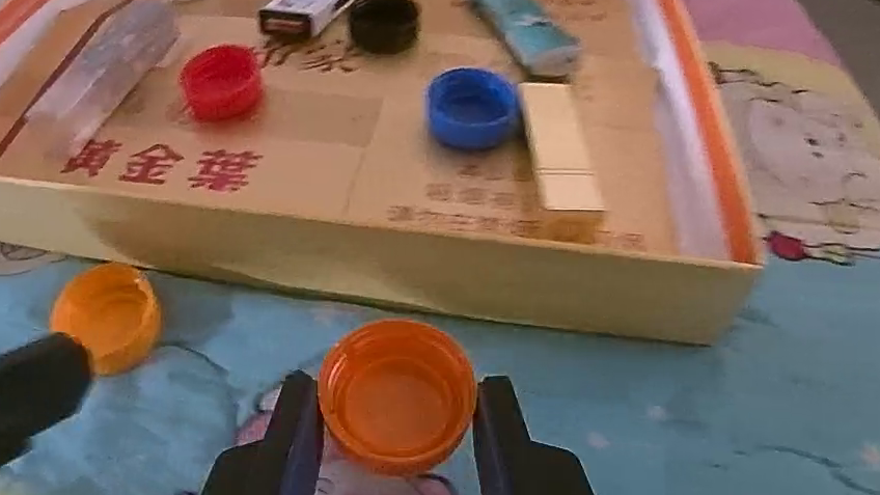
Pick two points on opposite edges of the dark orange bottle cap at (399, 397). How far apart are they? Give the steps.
True size ≈ 3.1 cm
Endpoints: (379, 320), (420, 474)
Apparent size = √((420 − 379)² + (474 − 320)²) = 159 px
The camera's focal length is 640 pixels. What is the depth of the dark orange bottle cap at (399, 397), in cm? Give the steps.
Depth = focal length × true size / apparent size = 640 × 3.1 / 159 = 12.5 cm
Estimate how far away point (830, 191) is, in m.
0.20
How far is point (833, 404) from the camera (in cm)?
14.5
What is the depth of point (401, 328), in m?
0.13
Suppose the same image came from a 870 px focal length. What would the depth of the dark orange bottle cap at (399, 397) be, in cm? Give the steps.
Depth = focal length × true size / apparent size = 870 × 3.1 / 159 = 17.0 cm
